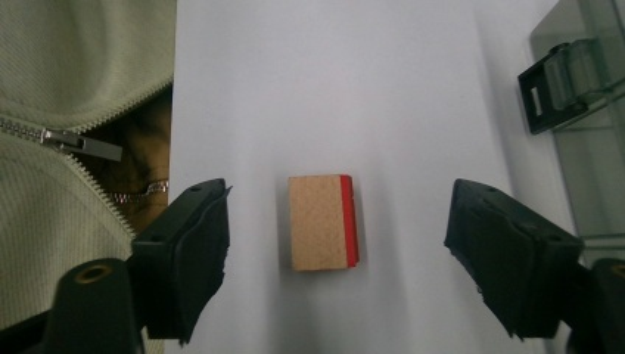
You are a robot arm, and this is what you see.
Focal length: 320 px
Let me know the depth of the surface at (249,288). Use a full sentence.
From the viewpoint of this photo, the surface at (249,288) is 0.131 m away.
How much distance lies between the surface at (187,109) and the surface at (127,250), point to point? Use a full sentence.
From the surface at (187,109) to the surface at (127,250) it is 0.071 m.
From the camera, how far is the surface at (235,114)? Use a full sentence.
From where the picture was taken, the surface at (235,114) is about 0.146 m away.
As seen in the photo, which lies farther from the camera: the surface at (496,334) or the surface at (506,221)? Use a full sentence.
Ranking the surface at (496,334) and the surface at (506,221) by depth, the farther comes out as the surface at (496,334).
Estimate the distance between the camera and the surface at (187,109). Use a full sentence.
The z-distance from the camera to the surface at (187,109) is 0.148 m.
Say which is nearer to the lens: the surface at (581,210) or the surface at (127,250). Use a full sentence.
Of the two, the surface at (581,210) and the surface at (127,250), the one nearest the camera is the surface at (581,210).
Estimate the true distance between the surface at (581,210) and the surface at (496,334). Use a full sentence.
The surface at (496,334) lies at a distance from the surface at (581,210) of about 0.059 m.
